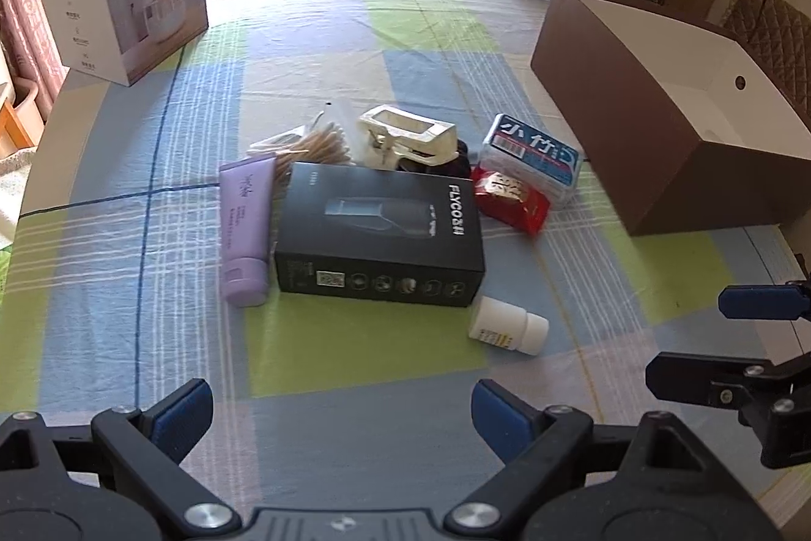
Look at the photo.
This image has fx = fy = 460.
(1) Knock the purple tube located at (x=245, y=227) into the cream clip located at (x=406, y=136): which way does the cream clip located at (x=406, y=136) go on camera, left or right?
Solution: right
(2) Which direction, right or left, would you tug the purple tube located at (x=245, y=227) to get it farther from the middle of the image?
Solution: left
(3) Suppose a life-size photo of the black shaver box located at (x=383, y=234) is scaled to the real-world size of the white pill bottle located at (x=507, y=326). Does it get reduced?
Solution: yes
